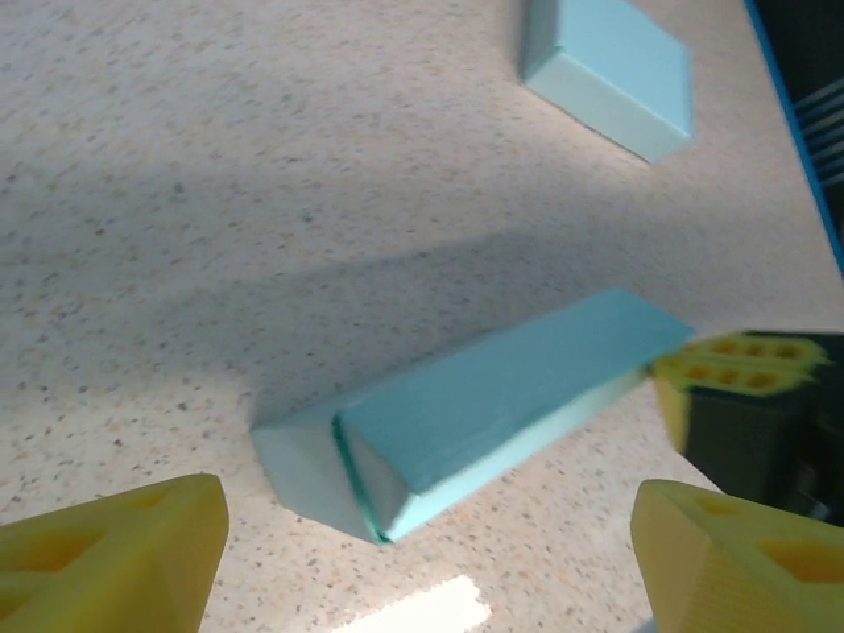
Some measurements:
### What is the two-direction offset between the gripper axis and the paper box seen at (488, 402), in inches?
0.8 in to the right, then 1.2 in down

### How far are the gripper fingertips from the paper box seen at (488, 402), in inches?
3.1 in

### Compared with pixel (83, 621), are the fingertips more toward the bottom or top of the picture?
top

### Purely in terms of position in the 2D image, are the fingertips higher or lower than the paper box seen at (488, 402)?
lower

